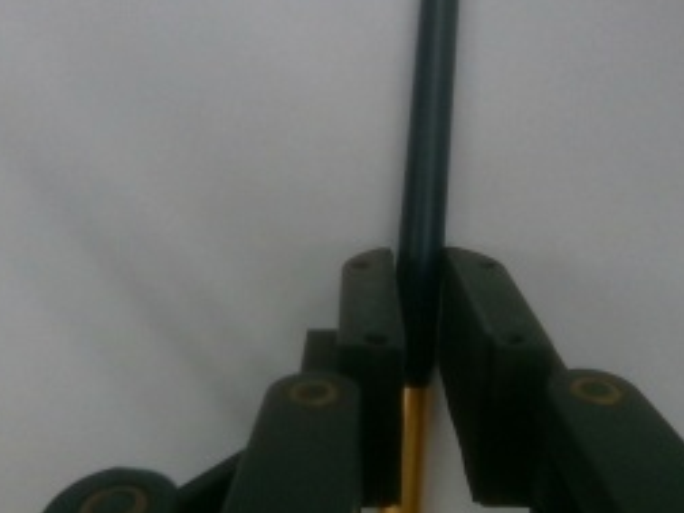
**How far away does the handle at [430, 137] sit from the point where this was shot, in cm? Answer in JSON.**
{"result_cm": 11}

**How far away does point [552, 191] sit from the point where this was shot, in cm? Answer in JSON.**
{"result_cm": 11}

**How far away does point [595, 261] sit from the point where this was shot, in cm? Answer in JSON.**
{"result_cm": 11}

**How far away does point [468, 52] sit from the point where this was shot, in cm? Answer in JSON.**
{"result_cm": 11}

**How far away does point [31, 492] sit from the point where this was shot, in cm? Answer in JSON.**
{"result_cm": 13}

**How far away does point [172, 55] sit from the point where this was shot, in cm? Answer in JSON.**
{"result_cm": 11}

